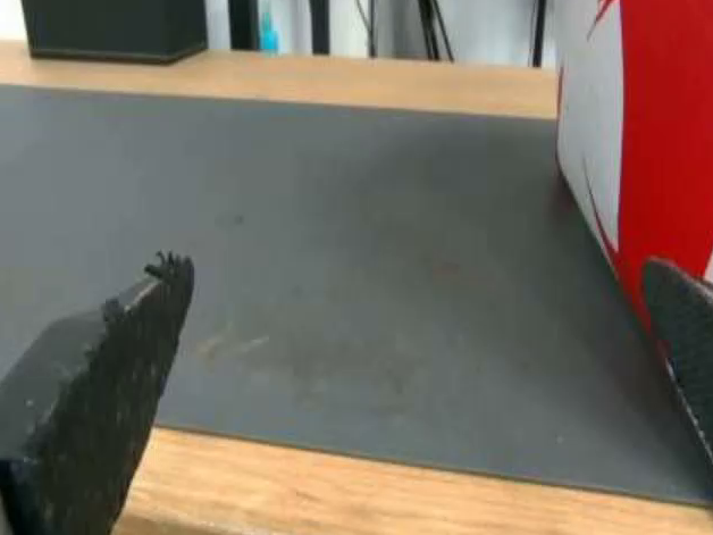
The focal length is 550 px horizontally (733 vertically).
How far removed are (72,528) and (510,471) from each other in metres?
0.159

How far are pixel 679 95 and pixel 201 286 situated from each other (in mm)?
230

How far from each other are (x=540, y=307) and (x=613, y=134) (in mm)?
75

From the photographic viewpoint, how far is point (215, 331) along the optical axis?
26.8 cm

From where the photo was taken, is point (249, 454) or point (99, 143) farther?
point (99, 143)

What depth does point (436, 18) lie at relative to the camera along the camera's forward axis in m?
2.808

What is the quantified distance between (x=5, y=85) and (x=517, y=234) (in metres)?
0.576

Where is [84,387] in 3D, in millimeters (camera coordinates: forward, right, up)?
(88, -43, -14)

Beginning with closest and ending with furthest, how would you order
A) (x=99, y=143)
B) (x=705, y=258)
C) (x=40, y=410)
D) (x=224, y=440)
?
(x=40, y=410) → (x=705, y=258) → (x=224, y=440) → (x=99, y=143)

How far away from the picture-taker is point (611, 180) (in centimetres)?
24.8

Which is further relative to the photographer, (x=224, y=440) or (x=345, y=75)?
(x=345, y=75)

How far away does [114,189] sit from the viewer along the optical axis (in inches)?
15.61

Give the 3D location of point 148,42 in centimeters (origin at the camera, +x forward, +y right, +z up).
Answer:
(72.4, -26.8, 21.7)

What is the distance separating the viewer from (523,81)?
67.3 centimetres

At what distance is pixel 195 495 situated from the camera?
202 mm

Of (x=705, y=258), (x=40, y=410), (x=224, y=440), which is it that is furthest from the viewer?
(x=224, y=440)

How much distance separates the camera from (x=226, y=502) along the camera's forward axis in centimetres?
19.9

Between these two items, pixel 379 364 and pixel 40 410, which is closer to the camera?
pixel 40 410

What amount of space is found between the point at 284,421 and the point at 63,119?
413mm

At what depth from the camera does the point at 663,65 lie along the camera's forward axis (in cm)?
19.5

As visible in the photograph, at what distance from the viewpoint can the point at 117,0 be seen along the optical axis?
0.713 meters

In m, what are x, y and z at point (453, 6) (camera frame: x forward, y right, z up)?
(2.862, 0.506, 1.019)

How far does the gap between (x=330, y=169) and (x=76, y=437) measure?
0.350 m
